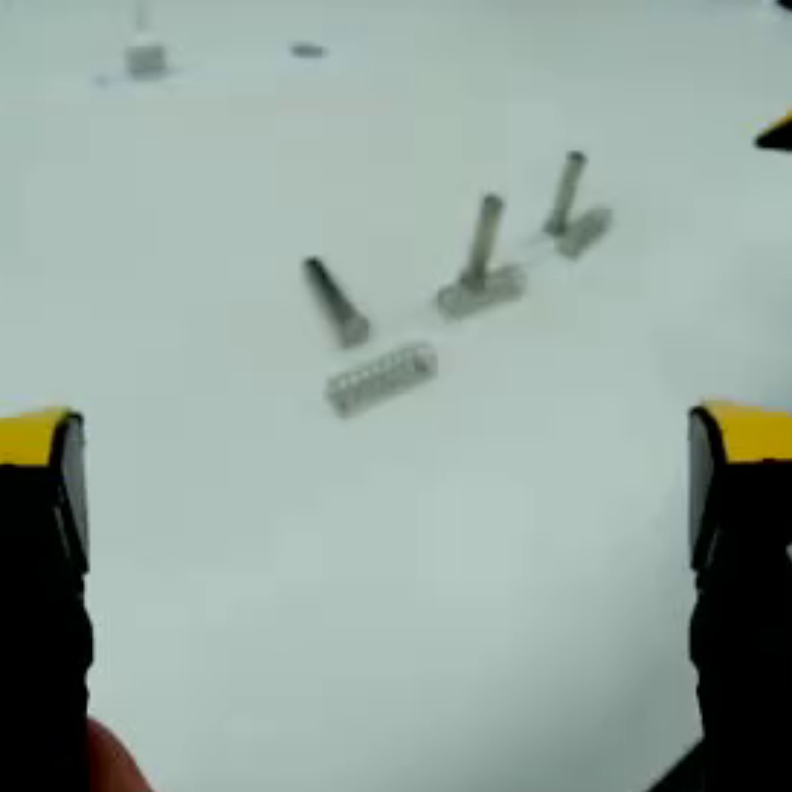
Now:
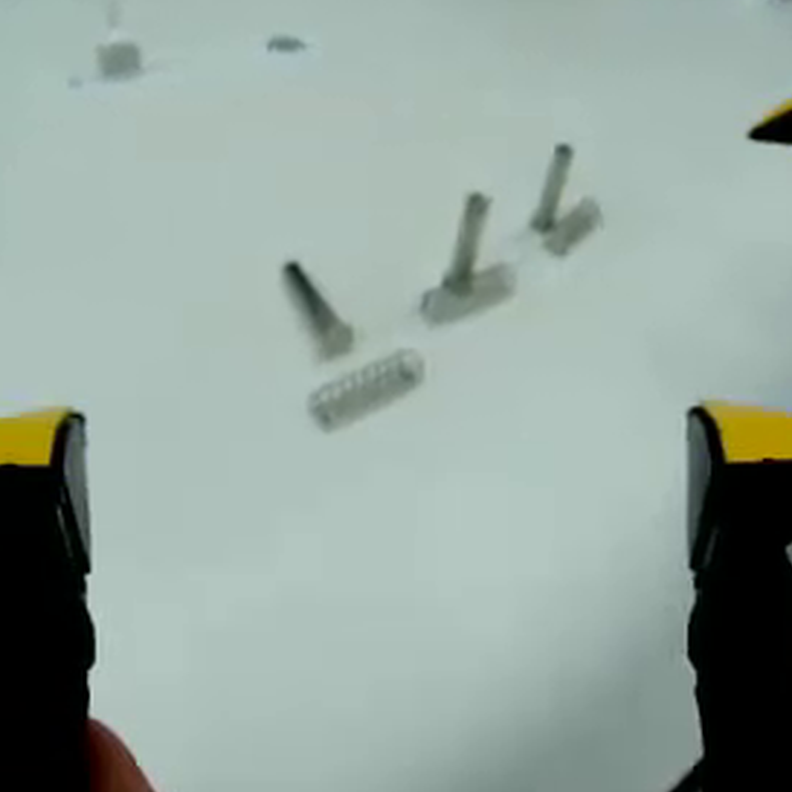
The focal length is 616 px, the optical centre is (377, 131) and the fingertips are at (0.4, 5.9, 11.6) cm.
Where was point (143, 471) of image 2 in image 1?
[155, 461]
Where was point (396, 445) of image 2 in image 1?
[406, 440]
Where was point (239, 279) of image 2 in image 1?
[258, 274]
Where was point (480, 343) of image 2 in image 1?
[492, 340]
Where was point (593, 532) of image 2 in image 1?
[596, 525]
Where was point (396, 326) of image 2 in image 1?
[411, 320]
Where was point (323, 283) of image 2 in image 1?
[342, 278]
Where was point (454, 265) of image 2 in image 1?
[469, 263]
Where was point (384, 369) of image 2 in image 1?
[399, 361]
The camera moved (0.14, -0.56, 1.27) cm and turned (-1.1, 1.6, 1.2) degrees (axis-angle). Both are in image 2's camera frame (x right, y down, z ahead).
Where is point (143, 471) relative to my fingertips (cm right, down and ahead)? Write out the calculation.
Same point in image 1: (155, 461)
Lens distortion: too large to triangulate
Depth ~ 20.7 cm
Right of the camera ~ -9.4 cm
Down from the camera ~ 13.6 cm
From the fingertips = (right, down, depth) - fingertips = (-9.4, 13.6, 20.7) - (0.4, 5.9, 11.6) = (-9.8, 7.7, 9.1) cm
Would the fingertips close on that exact spot? no
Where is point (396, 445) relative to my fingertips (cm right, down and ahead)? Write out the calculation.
Same point in image 1: (406, 440)
Lens distortion: too large to triangulate
Depth ~ 23.6 cm
Right of the camera ~ 0.8 cm
Down from the camera ~ 13.2 cm
From the fingertips = (right, down, depth) - fingertips = (0.8, 13.2, 23.6) - (0.4, 5.9, 11.6) = (0.4, 7.3, 12.0) cm
Would the fingertips close on that exact spot? no
